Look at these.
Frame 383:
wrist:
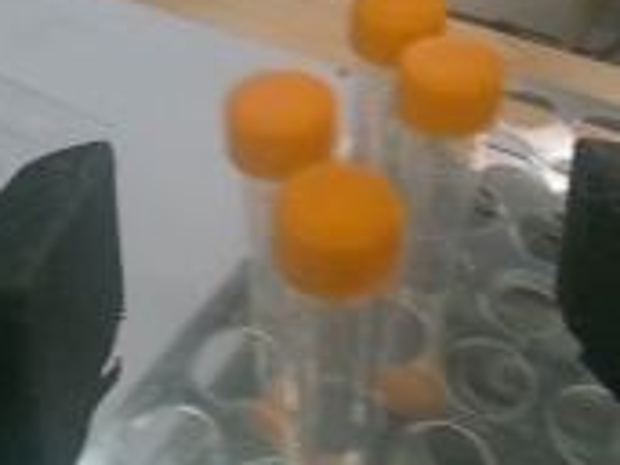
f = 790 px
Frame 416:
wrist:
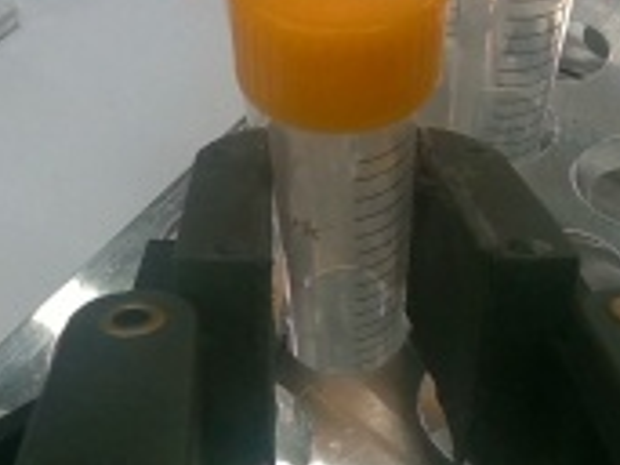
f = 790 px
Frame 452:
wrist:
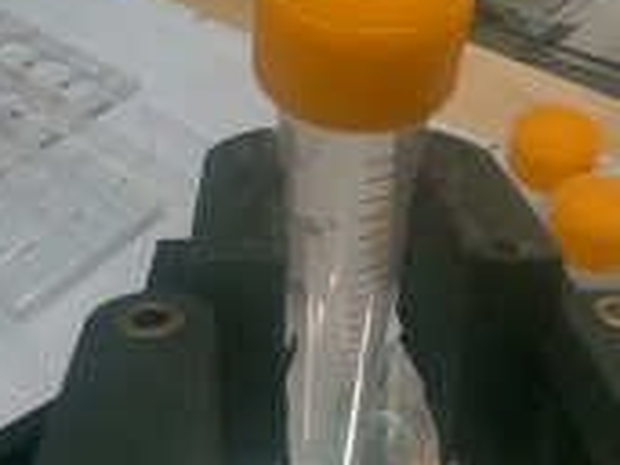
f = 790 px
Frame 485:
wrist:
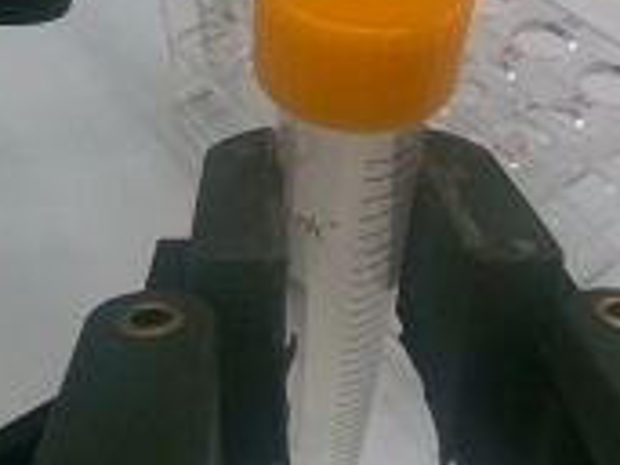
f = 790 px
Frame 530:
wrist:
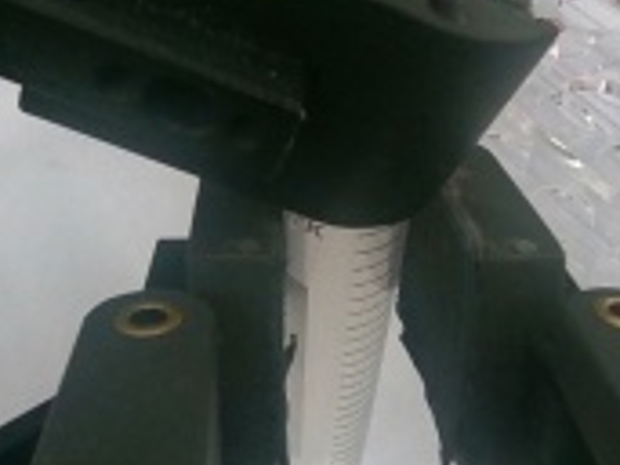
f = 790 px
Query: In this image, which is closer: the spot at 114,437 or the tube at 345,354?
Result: the spot at 114,437
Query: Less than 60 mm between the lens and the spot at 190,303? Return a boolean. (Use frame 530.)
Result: false
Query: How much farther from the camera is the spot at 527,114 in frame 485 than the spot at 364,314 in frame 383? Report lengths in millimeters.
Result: 67 mm
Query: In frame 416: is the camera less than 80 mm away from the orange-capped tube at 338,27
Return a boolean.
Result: true
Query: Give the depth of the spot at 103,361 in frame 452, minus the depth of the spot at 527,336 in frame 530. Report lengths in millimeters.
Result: -23 mm
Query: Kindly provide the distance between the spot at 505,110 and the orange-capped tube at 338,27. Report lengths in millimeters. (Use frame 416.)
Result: roughly 71 mm
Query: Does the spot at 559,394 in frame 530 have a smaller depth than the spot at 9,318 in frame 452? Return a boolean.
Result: true
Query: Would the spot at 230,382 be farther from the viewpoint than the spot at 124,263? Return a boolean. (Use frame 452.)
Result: false
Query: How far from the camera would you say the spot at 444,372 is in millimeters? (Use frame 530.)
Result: roughly 97 mm
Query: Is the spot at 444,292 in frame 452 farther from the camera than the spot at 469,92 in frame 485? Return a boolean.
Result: false
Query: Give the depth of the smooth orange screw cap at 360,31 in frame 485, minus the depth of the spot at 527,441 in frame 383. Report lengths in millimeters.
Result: -96 mm
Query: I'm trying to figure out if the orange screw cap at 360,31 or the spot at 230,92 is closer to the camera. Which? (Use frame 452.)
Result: the orange screw cap at 360,31
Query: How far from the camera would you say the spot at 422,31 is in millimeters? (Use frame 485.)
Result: roughly 63 mm
